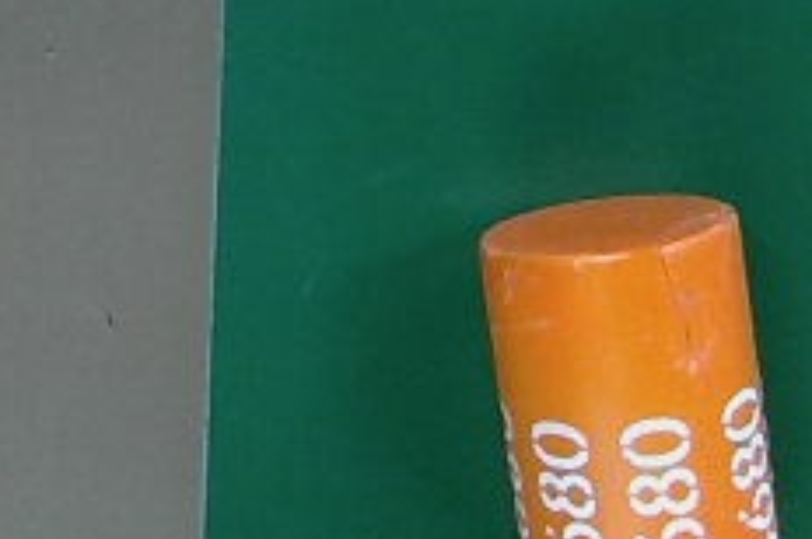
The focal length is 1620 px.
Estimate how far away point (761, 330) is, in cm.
30.9
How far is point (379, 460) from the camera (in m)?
0.316
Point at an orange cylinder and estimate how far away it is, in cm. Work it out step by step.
Location: (614, 292)
Endpoints: (509, 465), (765, 430)
Span in pixels = √((765 − 509)² + (465 − 430)²) = 258 px
Real span ≈ 4.4 cm
Distance from the camera = focal length × real span / span in pixels = 1620 × 4.4 / 258 = 27.6 cm
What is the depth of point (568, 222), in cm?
29.2
